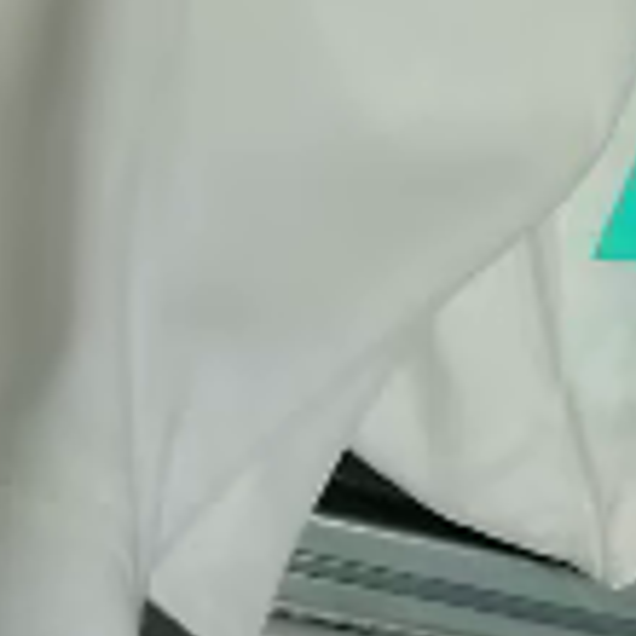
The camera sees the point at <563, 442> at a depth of 424mm.
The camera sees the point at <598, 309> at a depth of 422mm.
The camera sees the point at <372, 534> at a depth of 434mm.
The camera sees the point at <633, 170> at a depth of 415mm.
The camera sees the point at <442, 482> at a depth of 417mm.
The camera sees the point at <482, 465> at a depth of 417mm.
